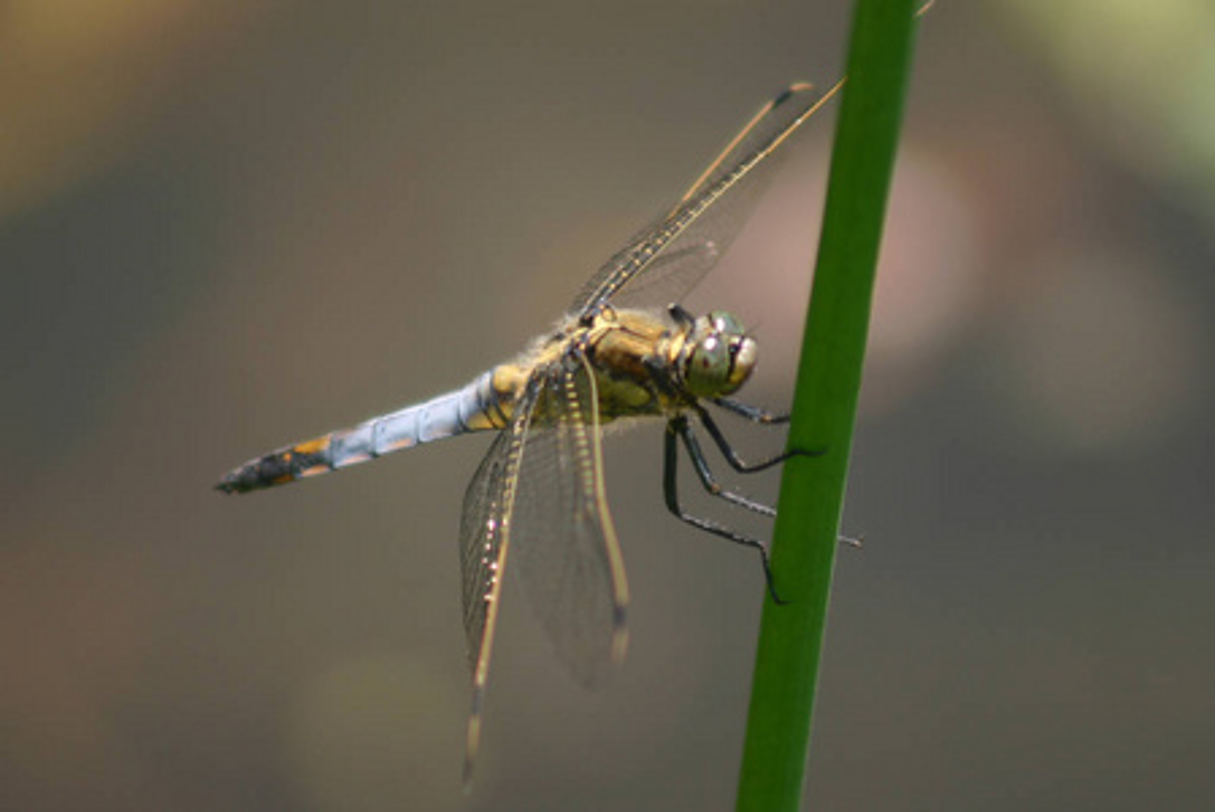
Estimate how far from the lens the dragonfly at 575,412 is. In cm, please.
Answer: Approximately 14.7 centimetres
